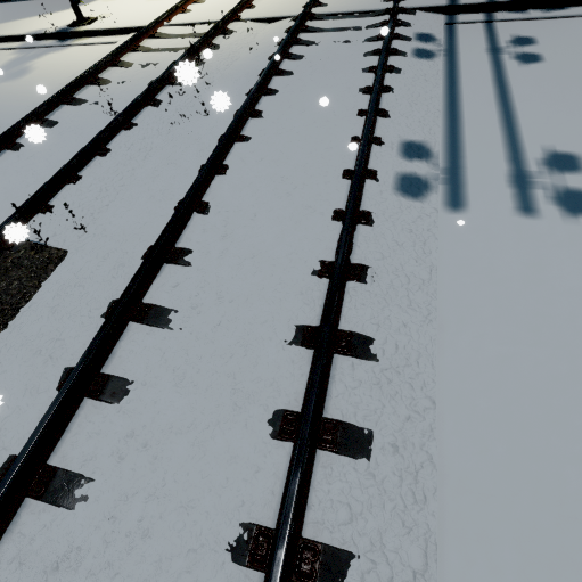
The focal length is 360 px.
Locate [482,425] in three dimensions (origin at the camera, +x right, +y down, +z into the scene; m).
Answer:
(1.50, 1.05, 2.91)

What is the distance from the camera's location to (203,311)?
3720mm

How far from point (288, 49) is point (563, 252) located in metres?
6.70

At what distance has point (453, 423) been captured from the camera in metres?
2.95

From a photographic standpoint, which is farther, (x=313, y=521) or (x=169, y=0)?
(x=169, y=0)

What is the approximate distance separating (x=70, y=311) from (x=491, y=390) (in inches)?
165

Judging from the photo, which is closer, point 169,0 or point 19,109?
point 19,109

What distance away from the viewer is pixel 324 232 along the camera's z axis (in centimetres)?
419

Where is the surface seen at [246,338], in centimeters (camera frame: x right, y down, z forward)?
(-42, 45, 342)

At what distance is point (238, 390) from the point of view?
313 centimetres

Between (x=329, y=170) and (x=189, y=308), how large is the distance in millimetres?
2664

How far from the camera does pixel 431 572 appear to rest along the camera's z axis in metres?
2.36

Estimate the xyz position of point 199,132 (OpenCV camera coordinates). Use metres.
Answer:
(-1.54, -2.67, 6.07)

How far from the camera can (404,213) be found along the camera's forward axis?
435 cm

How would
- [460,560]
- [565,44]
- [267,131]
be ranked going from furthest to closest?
[565,44]
[267,131]
[460,560]

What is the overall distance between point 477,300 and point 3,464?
174 inches

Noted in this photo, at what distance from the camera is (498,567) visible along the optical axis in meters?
2.39

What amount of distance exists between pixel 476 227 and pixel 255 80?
5.18m

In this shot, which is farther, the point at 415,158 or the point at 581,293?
the point at 415,158

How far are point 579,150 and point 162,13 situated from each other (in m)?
11.5

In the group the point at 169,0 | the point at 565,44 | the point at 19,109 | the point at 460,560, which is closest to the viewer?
the point at 460,560

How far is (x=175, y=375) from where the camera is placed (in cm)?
331

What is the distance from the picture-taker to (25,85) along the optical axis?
895cm
